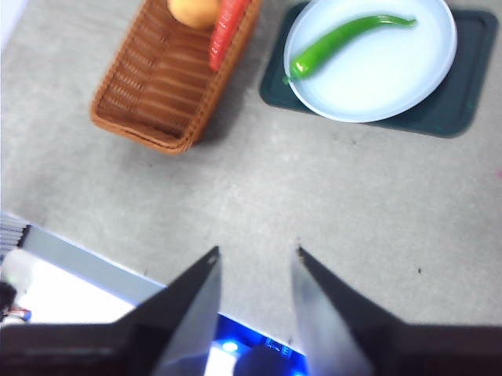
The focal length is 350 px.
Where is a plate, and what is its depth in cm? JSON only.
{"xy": [387, 70], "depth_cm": 43.8}
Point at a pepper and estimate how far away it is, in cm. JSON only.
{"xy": [316, 55], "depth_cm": 44.3}
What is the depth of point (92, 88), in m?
0.624
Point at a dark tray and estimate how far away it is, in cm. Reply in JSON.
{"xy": [445, 113], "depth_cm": 40.5}
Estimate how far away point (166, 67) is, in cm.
56.2
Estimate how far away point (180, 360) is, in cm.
8.2
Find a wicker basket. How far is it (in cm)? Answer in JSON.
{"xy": [159, 93], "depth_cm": 55.3}
